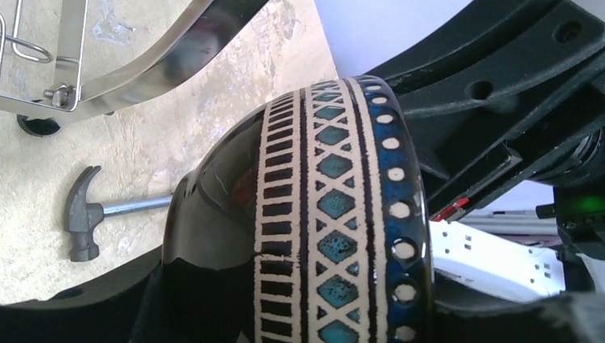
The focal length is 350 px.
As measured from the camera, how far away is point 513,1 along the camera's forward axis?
0.453ft

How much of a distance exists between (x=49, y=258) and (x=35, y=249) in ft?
0.035

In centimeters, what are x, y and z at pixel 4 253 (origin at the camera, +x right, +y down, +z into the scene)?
(-18.1, 4.9, 21.0)

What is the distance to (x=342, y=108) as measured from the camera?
0.294ft

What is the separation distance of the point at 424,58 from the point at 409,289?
0.113 meters

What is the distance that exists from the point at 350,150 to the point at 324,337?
1.57 inches

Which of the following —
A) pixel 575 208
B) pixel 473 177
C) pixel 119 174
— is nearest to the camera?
pixel 473 177

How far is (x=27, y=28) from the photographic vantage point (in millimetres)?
223

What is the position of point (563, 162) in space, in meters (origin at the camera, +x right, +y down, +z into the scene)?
(0.136, -0.005, 0.180)

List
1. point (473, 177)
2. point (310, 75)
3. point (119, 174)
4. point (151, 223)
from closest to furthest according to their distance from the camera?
point (473, 177)
point (119, 174)
point (151, 223)
point (310, 75)

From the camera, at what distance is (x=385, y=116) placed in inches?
3.38

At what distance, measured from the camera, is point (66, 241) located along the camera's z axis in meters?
0.239

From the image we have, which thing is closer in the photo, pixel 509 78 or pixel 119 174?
pixel 509 78

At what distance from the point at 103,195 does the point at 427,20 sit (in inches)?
19.73

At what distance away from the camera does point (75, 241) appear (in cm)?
23.7

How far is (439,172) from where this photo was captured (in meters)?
0.158

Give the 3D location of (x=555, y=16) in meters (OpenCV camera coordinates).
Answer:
(0.097, -0.059, 0.131)

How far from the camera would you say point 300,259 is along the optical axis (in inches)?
2.85

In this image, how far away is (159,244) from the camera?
0.300 m

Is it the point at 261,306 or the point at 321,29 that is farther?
the point at 321,29

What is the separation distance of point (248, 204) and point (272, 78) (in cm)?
38.4

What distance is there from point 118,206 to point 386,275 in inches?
9.89

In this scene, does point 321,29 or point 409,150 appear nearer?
point 409,150
